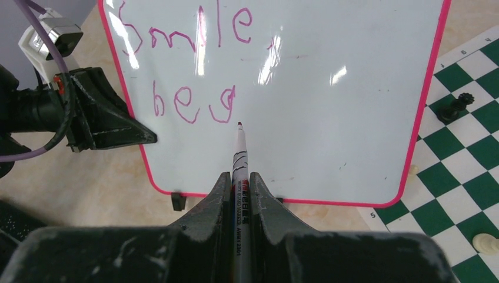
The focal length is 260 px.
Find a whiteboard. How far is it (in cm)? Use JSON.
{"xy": [309, 69], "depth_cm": 26.2}
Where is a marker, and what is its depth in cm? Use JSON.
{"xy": [239, 163], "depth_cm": 14.8}
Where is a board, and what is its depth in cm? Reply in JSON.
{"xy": [446, 209], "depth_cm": 32.7}
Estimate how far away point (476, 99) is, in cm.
35.9
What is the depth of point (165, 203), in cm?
42.4
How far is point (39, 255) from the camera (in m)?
0.032
